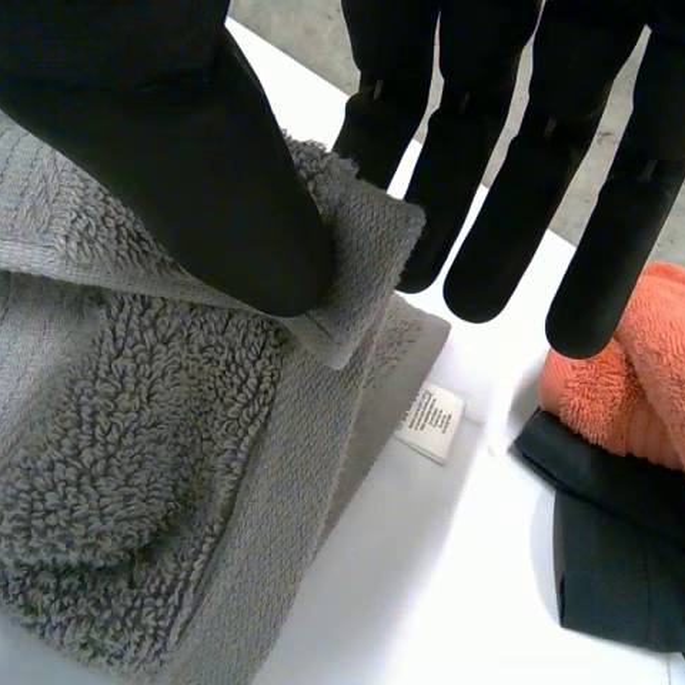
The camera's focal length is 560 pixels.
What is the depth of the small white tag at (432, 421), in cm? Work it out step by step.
Physical size ≈ 2.4 cm
Edges: (409, 409), (454, 433)
Size in pixels = sqrt((454 - 409)^2 + (433 - 409)^2) = 51 px
Depth = focal length * physical size / size in pixels = 560 * 2.4 / 51 = 26.4 cm
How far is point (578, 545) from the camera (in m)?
0.227
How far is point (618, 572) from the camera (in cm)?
21.6
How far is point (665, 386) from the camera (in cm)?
19.8
